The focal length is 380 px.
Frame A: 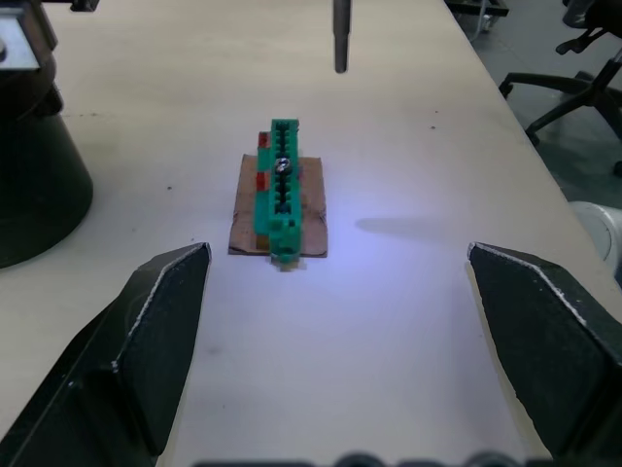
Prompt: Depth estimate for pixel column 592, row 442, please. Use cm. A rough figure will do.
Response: 6

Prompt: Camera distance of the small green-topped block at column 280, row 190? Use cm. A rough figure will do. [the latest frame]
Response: 11

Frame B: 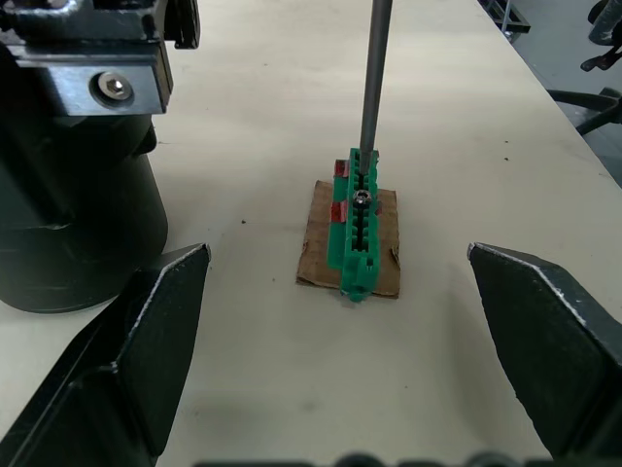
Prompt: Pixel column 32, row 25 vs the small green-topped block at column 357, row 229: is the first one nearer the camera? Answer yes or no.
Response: yes

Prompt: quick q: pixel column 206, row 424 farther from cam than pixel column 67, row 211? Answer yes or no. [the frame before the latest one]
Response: no

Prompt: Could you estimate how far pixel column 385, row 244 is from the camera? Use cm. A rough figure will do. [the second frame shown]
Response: 11

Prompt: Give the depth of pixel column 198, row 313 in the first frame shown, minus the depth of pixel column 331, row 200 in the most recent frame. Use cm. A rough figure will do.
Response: -3

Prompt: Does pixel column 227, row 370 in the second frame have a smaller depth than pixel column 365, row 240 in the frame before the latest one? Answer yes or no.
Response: yes

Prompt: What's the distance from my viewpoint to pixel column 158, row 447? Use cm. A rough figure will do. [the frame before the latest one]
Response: 7

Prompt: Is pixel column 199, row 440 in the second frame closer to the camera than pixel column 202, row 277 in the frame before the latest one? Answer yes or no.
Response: yes

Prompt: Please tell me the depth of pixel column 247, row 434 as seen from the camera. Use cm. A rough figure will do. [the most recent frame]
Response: 8

